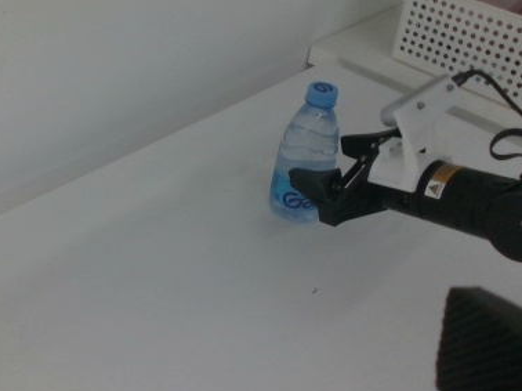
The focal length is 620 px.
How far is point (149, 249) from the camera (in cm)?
66.2
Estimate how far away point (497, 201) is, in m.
0.496
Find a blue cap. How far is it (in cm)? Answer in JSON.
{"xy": [323, 90], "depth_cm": 64.3}
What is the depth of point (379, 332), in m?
0.594
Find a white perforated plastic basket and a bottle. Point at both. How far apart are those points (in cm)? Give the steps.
White perforated plastic basket: pixel (459, 35), depth ≈ 92.1 cm
Bottle: pixel (308, 147), depth ≈ 65.7 cm
Gap in the image plane ≈ 33.2 cm
Depth gap = 92.1 − 65.7 = 26.4 cm
Total distance = √(gap in the image plane² + depth gap²) = √(33.2² + 26.4²) = 42.4 cm
